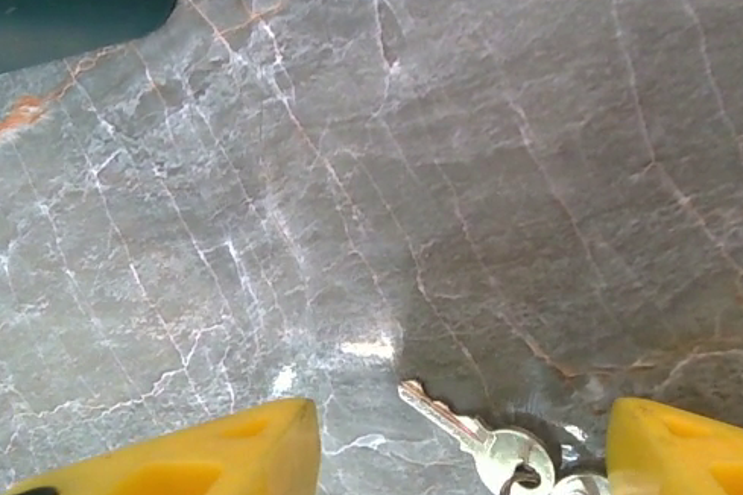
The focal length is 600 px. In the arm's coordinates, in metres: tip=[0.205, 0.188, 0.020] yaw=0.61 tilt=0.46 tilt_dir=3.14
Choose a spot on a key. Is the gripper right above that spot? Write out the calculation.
Key: at (505, 450)
Where the gripper would land: (480, 403)
Error right in the image ≈ 0.004 m
Error up in the image ≈ -0.008 m
Image right, in the arm's axes = (cos(yaw), sin(yaw)) = (cos(0.61), sin(0.61)) = (0.820, 0.573)
Image up, in the arm's axes = (-sin(yaw), cos(yaw)) = (-0.573, 0.820)
Move = error right · image right + error up · image up = 0.004 · (0.820, 0.573) + (-0.008) · (-0.573, 0.820) = (0.008, -0.004) m
New position = tip + move = (0.205, 0.188) + (0.008, -0.004) = (0.213, 0.184) m
Distance to move = √(0.008² + (-0.004)²) = 0.009 m
Lined up (within 0.02 m)? 0.009 < 0.02, so yes
